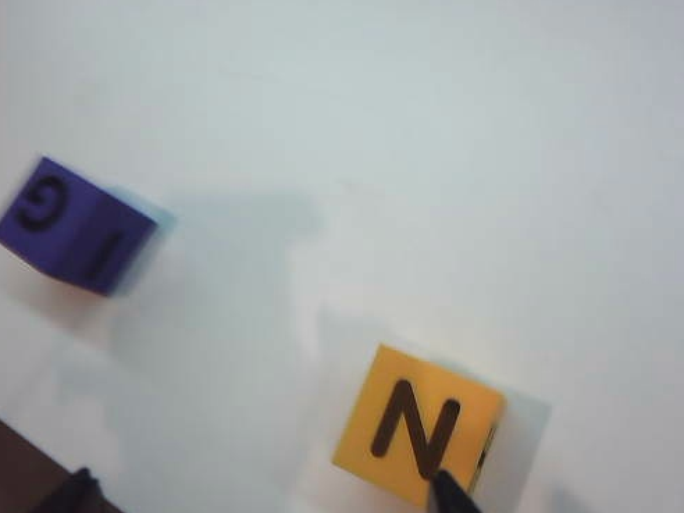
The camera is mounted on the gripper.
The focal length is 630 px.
checking depth order, the surface at (624, 192) or the yellow block at (419, 426) nearer the camera? Format: JSON -> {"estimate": "yellow block at (419, 426)"}
checking depth order, the surface at (257, 451) or the surface at (153, 246) nearer the camera? Format: JSON -> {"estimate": "surface at (257, 451)"}
checking depth order, the surface at (617, 412) or the surface at (38, 230) nearer the camera? Format: JSON -> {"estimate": "surface at (617, 412)"}
Estimate the distance that separates the yellow block at (419, 426) and the surface at (191, 373). [cm] Format: JSON -> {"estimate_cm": 14.2}
What's the spatial distance between the surface at (153, 246) and the surface at (624, 192) (cm)? Format: JSON -> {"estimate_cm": 25.1}
Can you tell how far the surface at (191, 373) is from the camera (cm)? Format: JSON -> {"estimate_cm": 33.2}
Tell me how far into the scene the surface at (102, 430) sits, measured from the camera. [cm] Format: JSON -> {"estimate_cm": 33.7}
